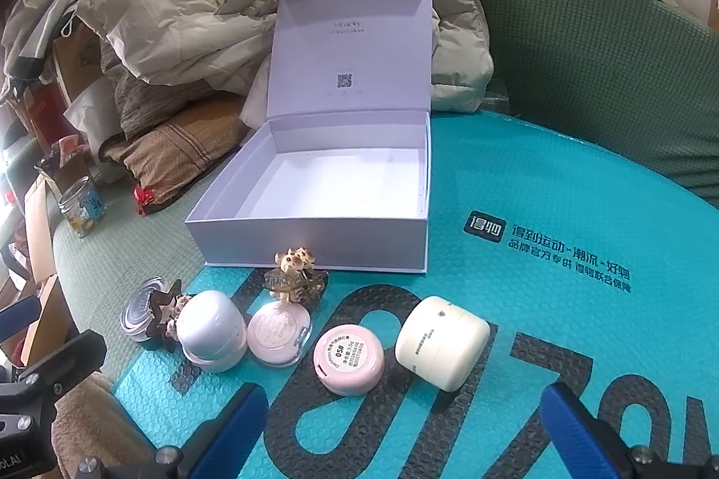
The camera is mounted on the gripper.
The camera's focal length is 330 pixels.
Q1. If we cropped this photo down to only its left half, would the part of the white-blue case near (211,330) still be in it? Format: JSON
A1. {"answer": "yes"}

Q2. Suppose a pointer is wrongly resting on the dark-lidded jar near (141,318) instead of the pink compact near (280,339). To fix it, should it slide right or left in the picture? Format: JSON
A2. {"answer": "right"}

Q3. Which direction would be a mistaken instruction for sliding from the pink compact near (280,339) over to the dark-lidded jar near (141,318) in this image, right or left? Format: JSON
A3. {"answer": "right"}

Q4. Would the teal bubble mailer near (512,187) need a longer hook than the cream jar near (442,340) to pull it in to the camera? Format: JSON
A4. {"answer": "yes"}

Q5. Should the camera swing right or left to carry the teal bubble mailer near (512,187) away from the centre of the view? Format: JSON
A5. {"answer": "left"}

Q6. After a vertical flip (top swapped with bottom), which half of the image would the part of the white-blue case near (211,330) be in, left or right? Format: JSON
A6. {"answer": "left"}

